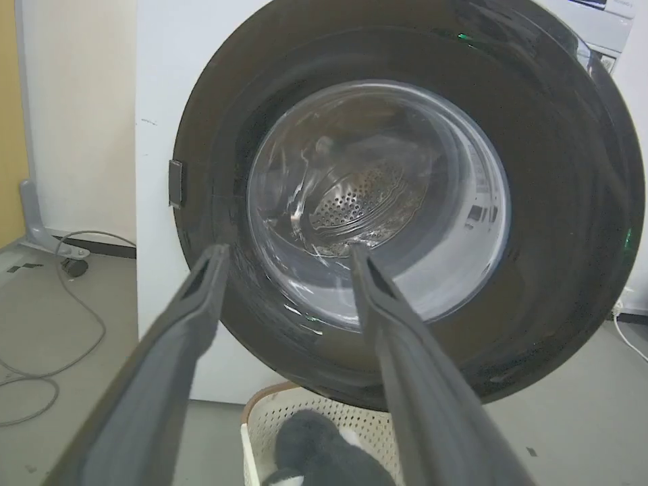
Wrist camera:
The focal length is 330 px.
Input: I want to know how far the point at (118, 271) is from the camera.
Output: About 37.8 in.
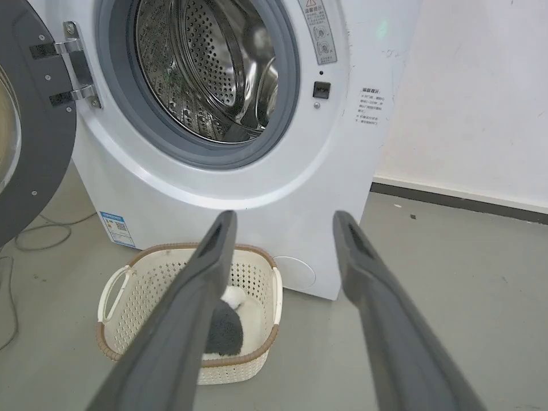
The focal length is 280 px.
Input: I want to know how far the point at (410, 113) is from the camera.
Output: About 31.9 in.
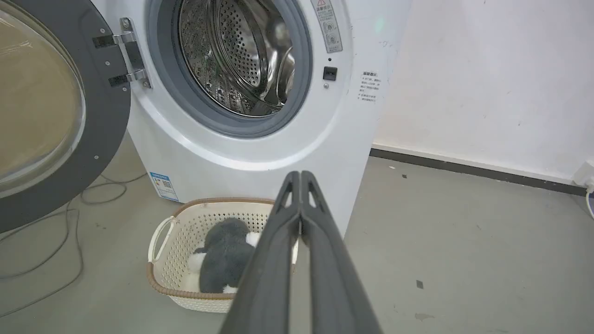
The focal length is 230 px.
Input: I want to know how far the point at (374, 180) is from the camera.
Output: About 35.0 in.
